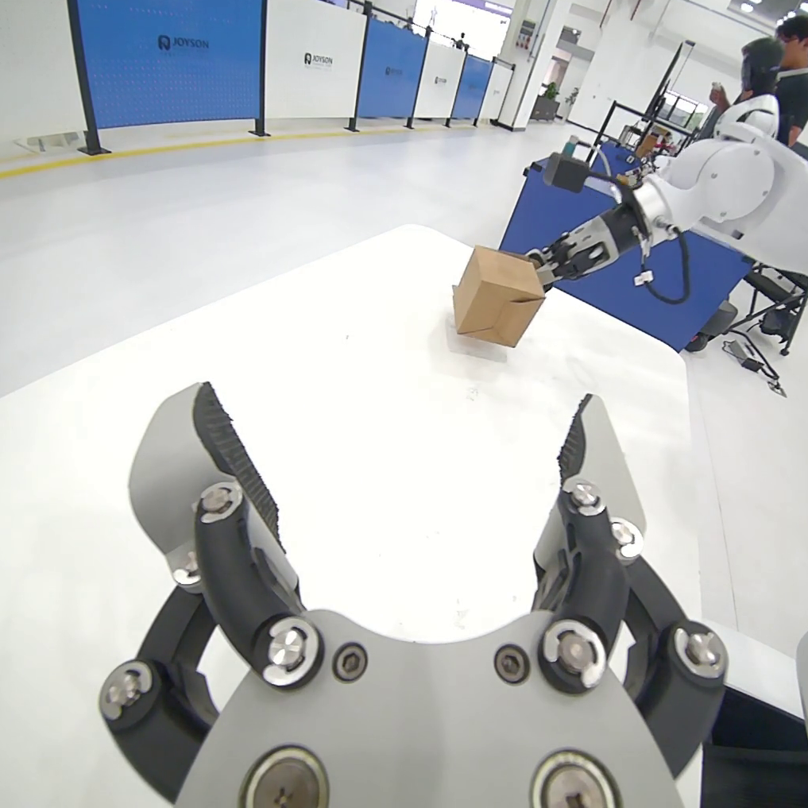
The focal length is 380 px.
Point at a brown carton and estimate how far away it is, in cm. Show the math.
Pixel: (497, 296)
Edge pixels: (487, 340), (508, 254)
Size in the image = sqrt((508 - 487)^2 + (340 - 254)^2) = 89 px
Real size: about 11.3 cm
Distance = focal length * real size / size in the image = 380 * 11.3 / 89 = 48.2 cm
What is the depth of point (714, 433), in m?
1.83
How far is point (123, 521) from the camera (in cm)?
25.4
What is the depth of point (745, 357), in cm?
248.6
